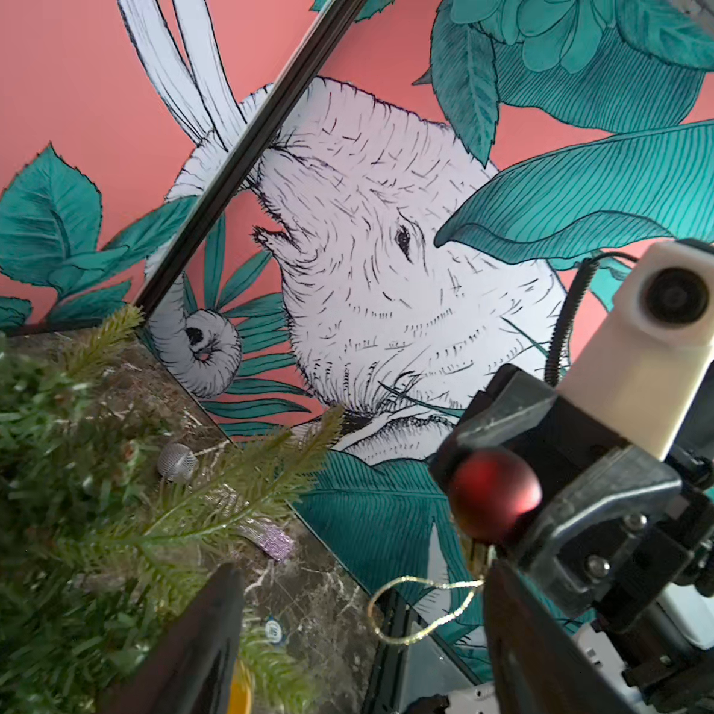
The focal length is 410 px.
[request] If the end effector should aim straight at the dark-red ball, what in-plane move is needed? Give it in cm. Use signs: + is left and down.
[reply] -3.6, -0.7
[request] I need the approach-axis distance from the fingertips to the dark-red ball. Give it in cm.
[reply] 2.0
